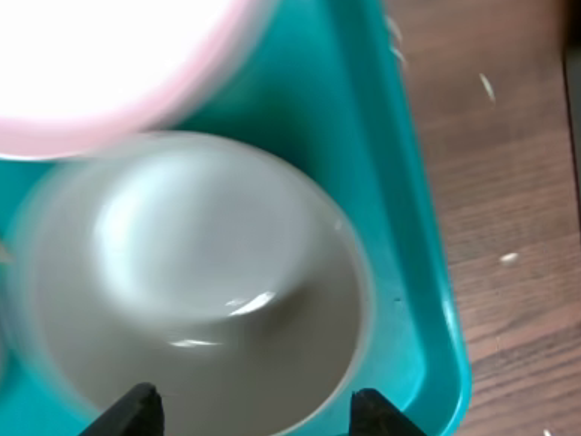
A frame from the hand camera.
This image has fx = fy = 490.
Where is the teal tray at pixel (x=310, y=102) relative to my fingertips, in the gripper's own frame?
Right: 2.0 centimetres, then up: 3.7 centimetres, then forward: 11.4 centimetres.
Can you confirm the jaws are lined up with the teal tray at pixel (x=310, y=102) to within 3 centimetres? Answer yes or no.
No.
